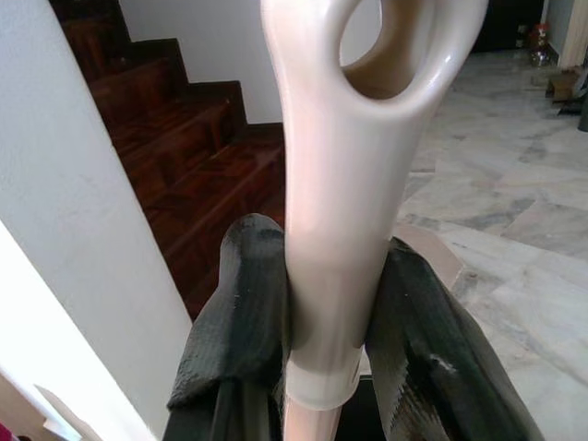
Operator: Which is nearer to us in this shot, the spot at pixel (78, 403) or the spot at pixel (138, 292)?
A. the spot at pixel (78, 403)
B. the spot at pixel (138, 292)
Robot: B. the spot at pixel (138, 292)
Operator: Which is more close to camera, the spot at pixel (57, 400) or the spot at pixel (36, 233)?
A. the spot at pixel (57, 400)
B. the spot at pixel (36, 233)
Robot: B. the spot at pixel (36, 233)
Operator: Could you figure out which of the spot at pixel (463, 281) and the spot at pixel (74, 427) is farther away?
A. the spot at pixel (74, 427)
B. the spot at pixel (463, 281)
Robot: B. the spot at pixel (463, 281)
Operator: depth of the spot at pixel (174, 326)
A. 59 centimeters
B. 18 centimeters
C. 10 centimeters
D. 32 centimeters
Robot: A. 59 centimeters
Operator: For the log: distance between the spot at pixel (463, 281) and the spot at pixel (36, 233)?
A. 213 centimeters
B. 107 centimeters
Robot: B. 107 centimeters
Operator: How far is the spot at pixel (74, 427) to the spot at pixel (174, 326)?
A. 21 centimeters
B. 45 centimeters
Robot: B. 45 centimeters
